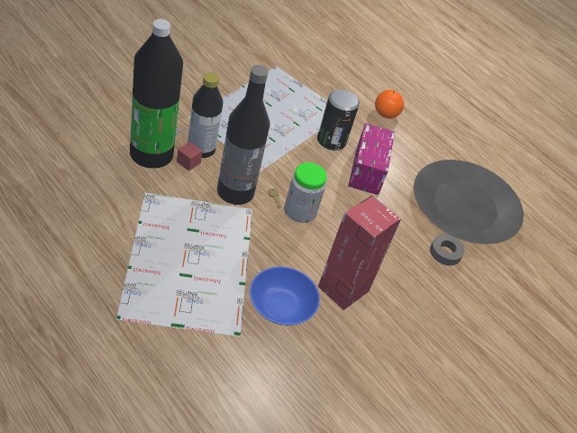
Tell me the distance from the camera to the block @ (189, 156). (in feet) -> Around 5.0 ft.
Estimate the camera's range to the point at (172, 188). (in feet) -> Around 5.0 ft.
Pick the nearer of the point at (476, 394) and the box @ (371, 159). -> The point at (476, 394).
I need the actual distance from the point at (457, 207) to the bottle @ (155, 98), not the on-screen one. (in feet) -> Around 2.2 ft.
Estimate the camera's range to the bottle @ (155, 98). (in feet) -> Around 4.6 ft.
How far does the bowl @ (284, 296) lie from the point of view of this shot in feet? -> Around 4.5 ft.
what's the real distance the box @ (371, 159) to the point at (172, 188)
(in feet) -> Around 1.3 ft.
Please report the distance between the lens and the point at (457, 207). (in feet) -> Around 5.3 ft.
